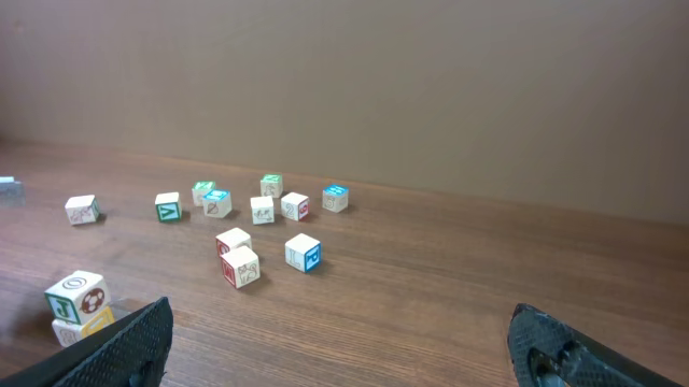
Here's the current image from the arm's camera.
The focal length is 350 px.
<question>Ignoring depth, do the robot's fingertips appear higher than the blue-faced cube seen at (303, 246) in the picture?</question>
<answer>Nope.</answer>
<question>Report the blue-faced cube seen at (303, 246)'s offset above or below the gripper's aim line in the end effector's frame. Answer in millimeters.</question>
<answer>Shift 151 mm down.</answer>
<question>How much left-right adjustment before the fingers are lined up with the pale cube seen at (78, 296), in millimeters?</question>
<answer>Around 212 mm left.</answer>
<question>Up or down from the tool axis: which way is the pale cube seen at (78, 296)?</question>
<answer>Move the gripper down.</answer>
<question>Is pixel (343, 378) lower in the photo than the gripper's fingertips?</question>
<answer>Yep.</answer>
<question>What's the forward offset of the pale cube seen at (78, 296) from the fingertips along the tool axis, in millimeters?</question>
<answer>144 mm from the fingertips.</answer>
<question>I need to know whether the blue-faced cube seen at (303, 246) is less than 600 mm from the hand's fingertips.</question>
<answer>yep</answer>
